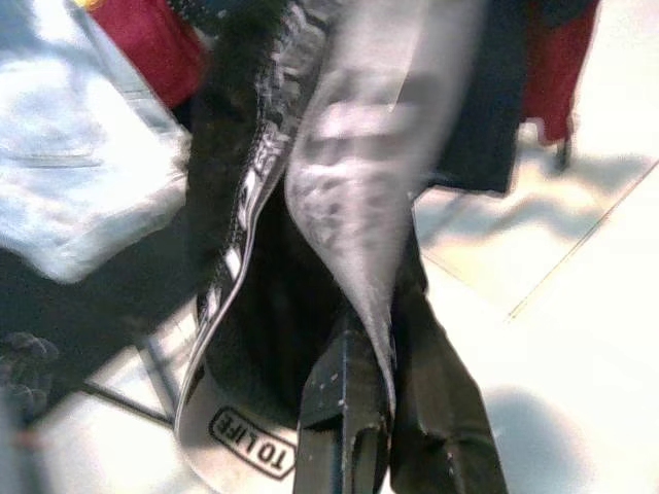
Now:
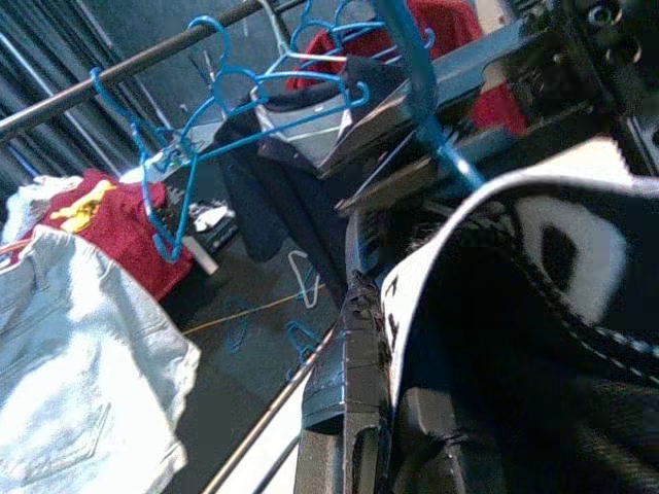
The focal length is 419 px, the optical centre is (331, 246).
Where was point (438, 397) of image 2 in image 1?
on the gripper
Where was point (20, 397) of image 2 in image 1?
out of view
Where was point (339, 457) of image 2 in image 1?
on the gripper
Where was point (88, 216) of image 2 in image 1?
out of view
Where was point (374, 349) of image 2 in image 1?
on the gripper
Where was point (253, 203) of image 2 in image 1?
out of view
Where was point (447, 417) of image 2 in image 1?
on the gripper
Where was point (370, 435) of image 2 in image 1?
on the gripper
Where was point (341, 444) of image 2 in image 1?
on the gripper
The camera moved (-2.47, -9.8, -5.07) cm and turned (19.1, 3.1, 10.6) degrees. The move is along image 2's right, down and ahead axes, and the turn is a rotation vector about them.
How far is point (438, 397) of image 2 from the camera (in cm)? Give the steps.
Match in image 1: it moves with the camera, so can't triangulate
Depth by eye ≈ 6.3 cm
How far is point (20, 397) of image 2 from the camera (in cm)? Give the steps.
Match in image 1: out of view, so can't triangulate
Depth by eye ≈ 39.1 cm
